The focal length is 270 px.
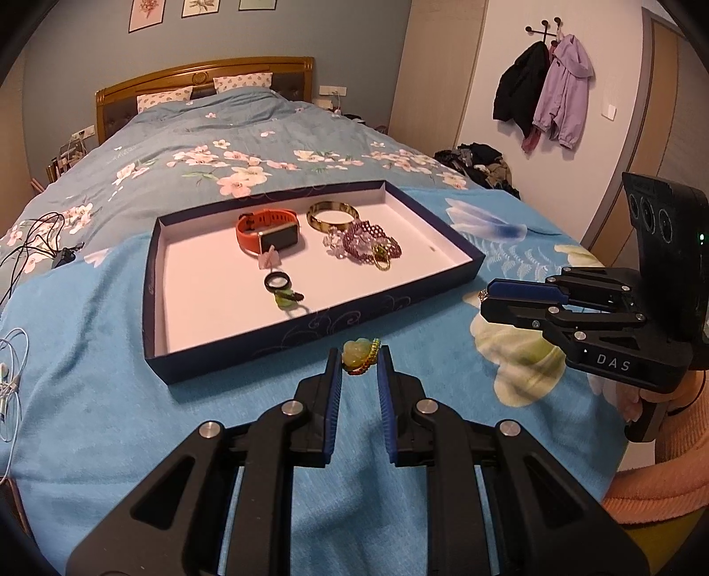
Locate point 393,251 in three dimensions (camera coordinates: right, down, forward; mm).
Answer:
(37, -35, 282)

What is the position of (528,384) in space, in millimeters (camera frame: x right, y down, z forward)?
(140, 81, 182)

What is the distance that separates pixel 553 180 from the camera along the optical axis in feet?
4.006

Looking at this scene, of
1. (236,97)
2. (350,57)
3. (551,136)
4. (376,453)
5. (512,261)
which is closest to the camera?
(376,453)

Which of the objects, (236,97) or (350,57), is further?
(350,57)

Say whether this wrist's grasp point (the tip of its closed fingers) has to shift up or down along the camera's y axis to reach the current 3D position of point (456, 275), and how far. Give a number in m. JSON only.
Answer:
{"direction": "up", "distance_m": 0.044}

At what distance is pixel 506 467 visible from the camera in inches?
2.03

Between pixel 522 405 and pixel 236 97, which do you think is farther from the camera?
pixel 236 97

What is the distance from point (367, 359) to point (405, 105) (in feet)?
8.696

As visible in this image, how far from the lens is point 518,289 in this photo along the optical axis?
16.5cm

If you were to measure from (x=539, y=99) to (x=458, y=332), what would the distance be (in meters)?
1.601

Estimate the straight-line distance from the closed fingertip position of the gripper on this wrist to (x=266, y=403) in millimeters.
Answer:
71

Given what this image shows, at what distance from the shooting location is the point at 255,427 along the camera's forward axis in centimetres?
6.8

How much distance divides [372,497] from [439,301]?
0.569ft

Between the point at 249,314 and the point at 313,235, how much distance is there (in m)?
0.121

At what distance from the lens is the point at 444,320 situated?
224mm

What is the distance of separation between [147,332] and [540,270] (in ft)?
1.409

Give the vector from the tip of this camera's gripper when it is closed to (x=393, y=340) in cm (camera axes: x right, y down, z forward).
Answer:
(2.7, 0.6, 7.2)

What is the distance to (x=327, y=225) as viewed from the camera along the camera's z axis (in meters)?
0.289

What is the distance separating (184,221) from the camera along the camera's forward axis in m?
0.249

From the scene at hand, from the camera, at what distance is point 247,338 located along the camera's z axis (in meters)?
0.154

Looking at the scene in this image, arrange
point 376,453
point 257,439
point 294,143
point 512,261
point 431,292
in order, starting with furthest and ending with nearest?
point 294,143 > point 512,261 > point 431,292 > point 376,453 > point 257,439

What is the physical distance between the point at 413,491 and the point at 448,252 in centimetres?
24.3

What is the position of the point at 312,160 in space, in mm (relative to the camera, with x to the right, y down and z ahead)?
(-140, -388, 775)

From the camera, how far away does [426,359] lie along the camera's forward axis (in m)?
0.193

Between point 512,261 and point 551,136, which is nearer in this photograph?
point 512,261

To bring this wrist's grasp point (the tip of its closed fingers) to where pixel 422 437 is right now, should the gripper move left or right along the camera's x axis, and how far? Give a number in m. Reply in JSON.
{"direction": "right", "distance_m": 0.019}
